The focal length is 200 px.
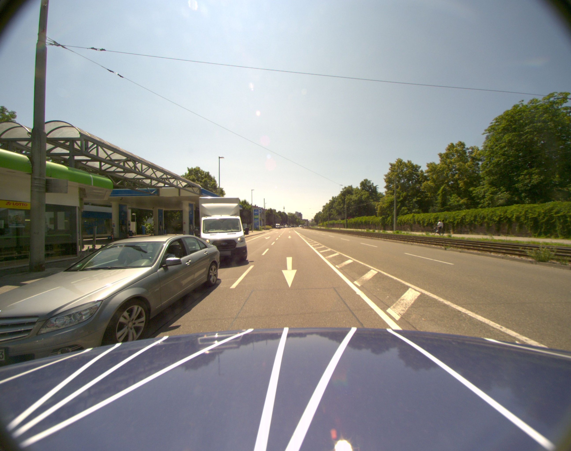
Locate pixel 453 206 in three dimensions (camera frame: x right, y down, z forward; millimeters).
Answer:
(29596, -3811, 35634)

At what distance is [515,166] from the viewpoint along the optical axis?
20464 mm

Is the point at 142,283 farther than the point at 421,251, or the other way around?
the point at 421,251

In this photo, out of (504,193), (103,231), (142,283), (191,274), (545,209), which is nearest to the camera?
(142,283)

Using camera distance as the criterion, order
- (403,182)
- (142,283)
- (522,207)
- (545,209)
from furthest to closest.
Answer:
(403,182), (522,207), (545,209), (142,283)

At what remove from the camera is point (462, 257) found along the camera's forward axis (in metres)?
9.70

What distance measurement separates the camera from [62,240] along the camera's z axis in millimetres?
12564

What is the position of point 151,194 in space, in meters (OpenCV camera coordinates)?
(-13.29, -3.28, 19.73)

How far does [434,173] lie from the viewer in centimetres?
3545

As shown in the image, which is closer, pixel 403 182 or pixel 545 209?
pixel 545 209

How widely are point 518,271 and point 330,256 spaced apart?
666cm

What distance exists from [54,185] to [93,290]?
743 centimetres

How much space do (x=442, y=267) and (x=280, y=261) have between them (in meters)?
6.39

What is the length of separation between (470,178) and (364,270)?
36282mm

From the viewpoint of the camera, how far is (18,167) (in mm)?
6424

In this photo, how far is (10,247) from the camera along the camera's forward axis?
1081cm

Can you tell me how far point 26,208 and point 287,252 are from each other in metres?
11.2

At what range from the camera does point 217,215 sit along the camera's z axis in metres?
10.4

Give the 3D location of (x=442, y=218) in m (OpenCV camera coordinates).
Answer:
(21.17, -1.24, 27.17)

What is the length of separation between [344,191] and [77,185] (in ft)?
261

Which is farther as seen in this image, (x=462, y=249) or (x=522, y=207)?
(x=522, y=207)

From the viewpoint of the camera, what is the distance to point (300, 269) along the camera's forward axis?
300 inches

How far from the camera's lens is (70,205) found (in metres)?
8.99
